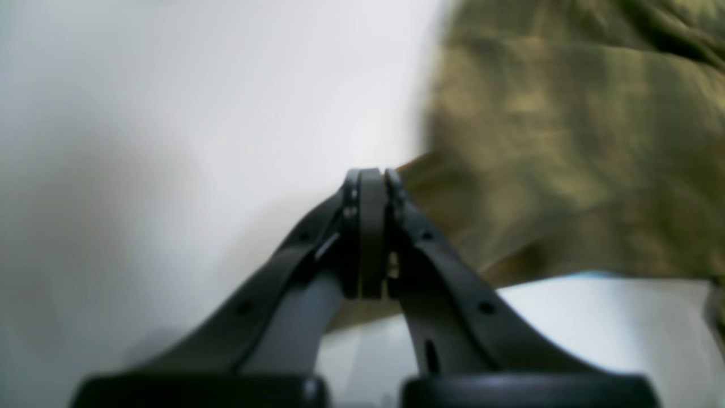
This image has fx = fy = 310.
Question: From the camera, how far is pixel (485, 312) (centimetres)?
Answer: It's 6.2 centimetres away.

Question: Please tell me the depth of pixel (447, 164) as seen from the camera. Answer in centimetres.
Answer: It's about 18.5 centimetres away.

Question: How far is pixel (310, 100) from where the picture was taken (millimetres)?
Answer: The camera is 185 millimetres from pixel (310, 100).

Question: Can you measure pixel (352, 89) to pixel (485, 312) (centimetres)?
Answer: Just about 15.9 centimetres.

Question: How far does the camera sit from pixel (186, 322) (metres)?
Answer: Depth: 0.166 metres.

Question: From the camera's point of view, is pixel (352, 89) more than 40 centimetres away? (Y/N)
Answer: N

